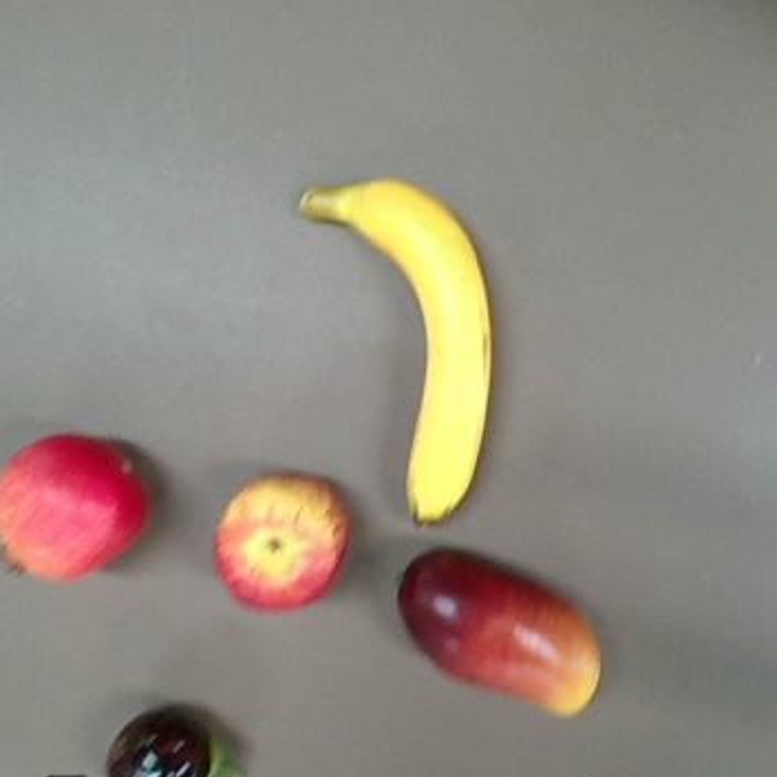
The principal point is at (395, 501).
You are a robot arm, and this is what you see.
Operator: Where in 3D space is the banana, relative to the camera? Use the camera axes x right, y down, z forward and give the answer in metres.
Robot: (0.000, -0.147, 0.438)
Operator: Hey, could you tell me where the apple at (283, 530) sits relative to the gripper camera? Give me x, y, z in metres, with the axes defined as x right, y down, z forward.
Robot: (-0.057, 0.015, 0.437)
